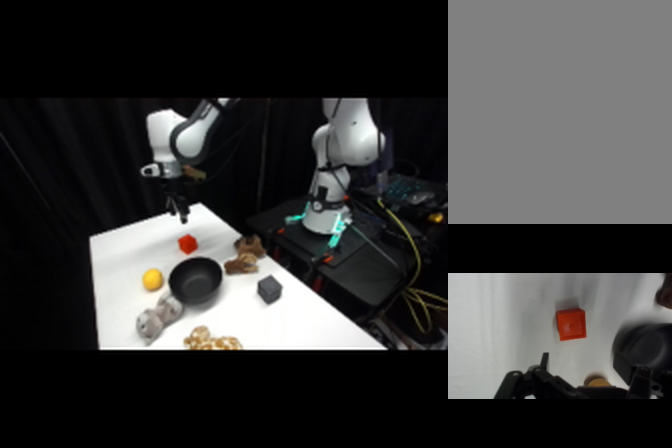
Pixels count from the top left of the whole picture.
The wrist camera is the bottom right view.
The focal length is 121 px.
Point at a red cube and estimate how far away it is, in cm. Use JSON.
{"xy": [571, 323], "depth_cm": 24.0}
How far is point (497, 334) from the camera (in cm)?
29.5
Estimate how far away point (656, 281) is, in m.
0.27
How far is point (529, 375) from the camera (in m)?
0.10
